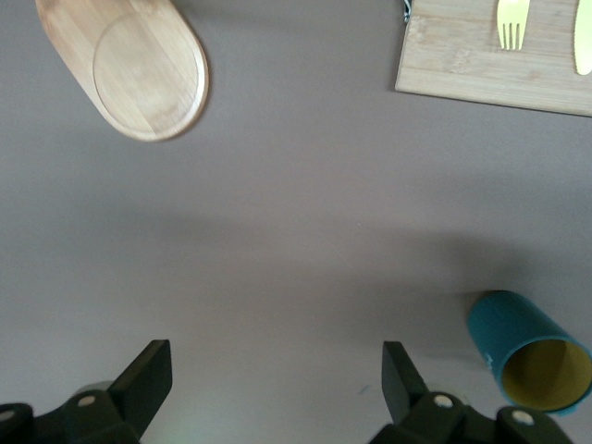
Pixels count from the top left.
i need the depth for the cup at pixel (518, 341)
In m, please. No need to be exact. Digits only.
0.32
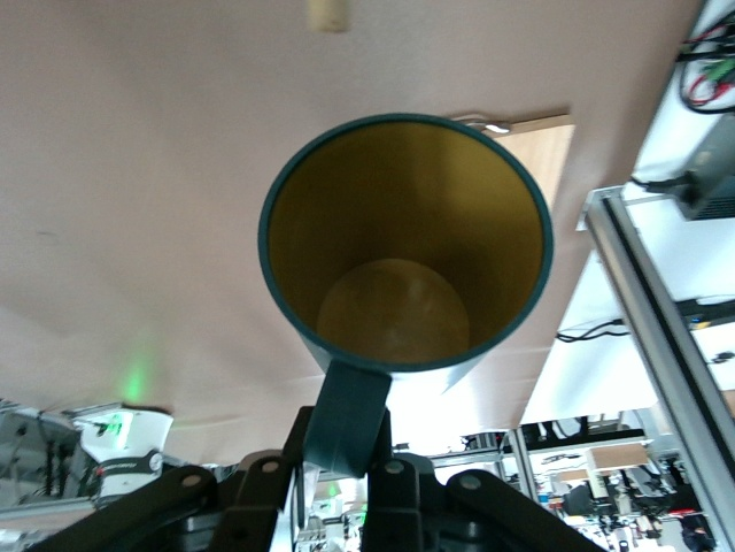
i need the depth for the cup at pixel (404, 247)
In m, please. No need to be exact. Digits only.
0.20
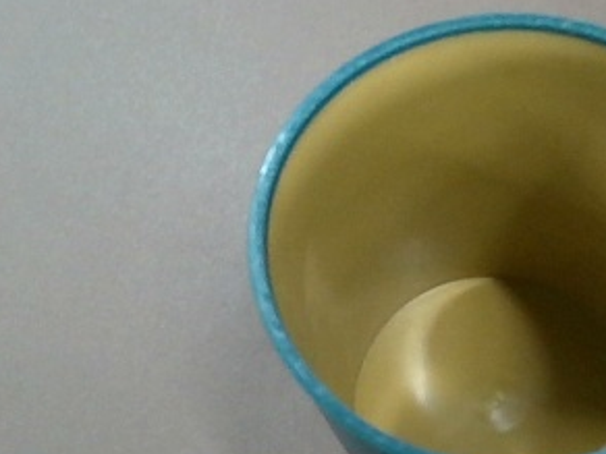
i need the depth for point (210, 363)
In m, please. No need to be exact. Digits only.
0.23
